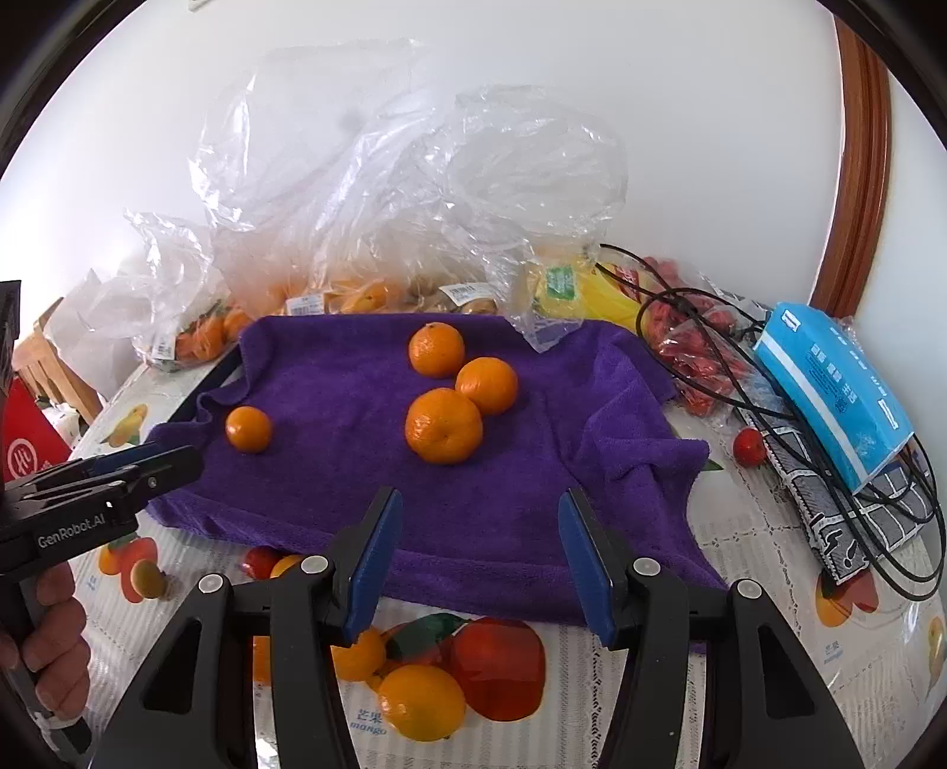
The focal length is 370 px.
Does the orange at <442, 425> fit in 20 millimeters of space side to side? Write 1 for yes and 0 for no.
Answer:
0
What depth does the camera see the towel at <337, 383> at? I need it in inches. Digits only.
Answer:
11.0
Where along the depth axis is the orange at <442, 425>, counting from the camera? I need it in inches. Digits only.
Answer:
7.7
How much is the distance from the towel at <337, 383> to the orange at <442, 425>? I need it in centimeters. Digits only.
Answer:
13.1
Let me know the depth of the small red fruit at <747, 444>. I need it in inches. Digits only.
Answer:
7.8
